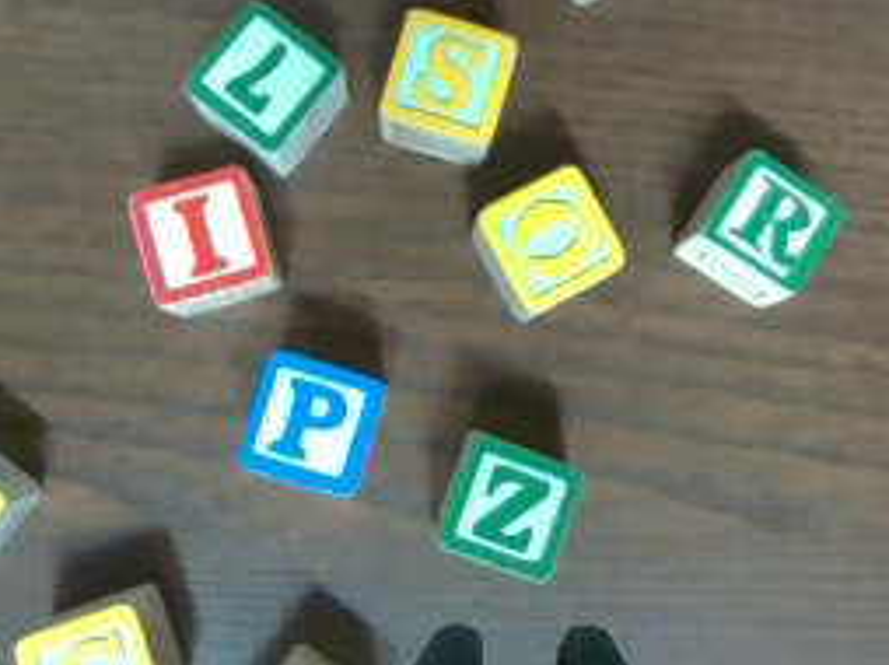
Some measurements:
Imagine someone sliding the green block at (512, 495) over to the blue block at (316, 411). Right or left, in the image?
Left
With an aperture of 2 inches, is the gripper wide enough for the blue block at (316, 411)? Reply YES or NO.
YES
